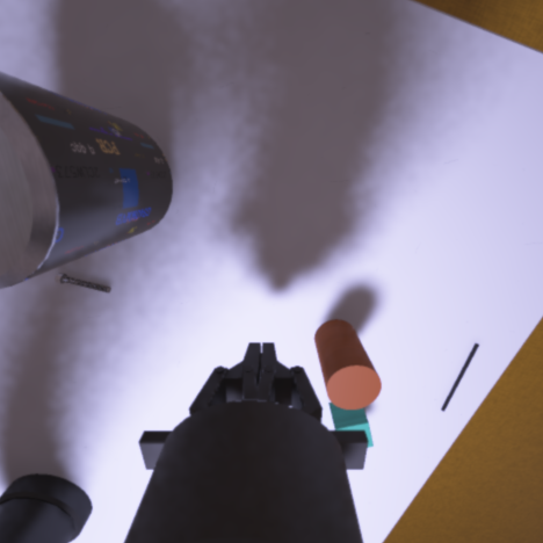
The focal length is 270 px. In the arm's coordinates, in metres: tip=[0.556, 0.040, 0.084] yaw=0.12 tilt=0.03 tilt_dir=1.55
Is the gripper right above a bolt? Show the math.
Bolt: pixel (66, 279)
Where the gripper would land: (264, 317)
Gap right in the image ≈ -0.148 m
Gap up in the image ≈ 0.036 m
Image right, in the arm's axes = (cos(yaw), sin(yaw)) = (cos(0.12), sin(0.12)) = (0.993, 0.120)
Image up, in the arm's axes = (-sin(yaw), cos(yaw)) = (-0.120, 0.993)
Move = gap right × image right + gap up × image up = -0.148 × (0.993, 0.120) + 0.036 × (-0.120, 0.993) = (-0.151, 0.018) m
Goal = tip + move = (0.556, 0.040) + (-0.151, 0.018) = (0.405, 0.058) m
Distance to move = √((-0.151)² + 0.018²) = 0.152 m
Lined up (within 0.02 m)? 0.152 ≥ 0.02, so no
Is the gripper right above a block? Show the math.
Block: pixel (350, 420)
Where the gripper would land: (264, 317)
Gap right in the image ≈ 0.071 m
Gap up in the image ≈ -0.086 m
Image right, in the arm's axes = (cos(yaw), sin(yaw)) = (cos(0.12), sin(0.12)) = (0.993, 0.120)
Image up, in the arm's axes = (-sin(yaw), cos(yaw)) = (-0.120, 0.993)
Move = gap right × image right + gap up × image up = 0.071 × (0.993, 0.120) + (-0.086) × (-0.120, 0.993) = (0.081, -0.077) m
Goal = tip + move = (0.556, 0.040) + (0.081, -0.077) = (0.637, -0.037) m
Distance to move = √(0.081² + (-0.077)²) = 0.112 m
Lined up (within 0.02 m)? 0.112 ≥ 0.02, so no
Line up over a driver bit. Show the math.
Driver bit: pixel (460, 376)
Where the gripper would land: (264, 317)
Gap right in the image ≈ 0.170 m
Gap up in the image ≈ -0.059 m
Image right, in the arm's axes = (cos(yaw), sin(yaw)) = (cos(0.12), sin(0.12)) = (0.993, 0.120)
Image up, in the arm's axes = (-sin(yaw), cos(yaw)) = (-0.120, 0.993)
Move = gap right × image right + gap up × image up = 0.170 × (0.993, 0.120) + (-0.059) × (-0.120, 0.993) = (0.176, -0.038) m
Goal = tip + move = (0.556, 0.040) + (0.176, -0.038) = (0.732, 0.002) m
Distance to move = √(0.176² + (-0.038)²) = 0.180 m
Lined up before the move (within 0.02 m)? 0.180 ≥ 0.02, so no
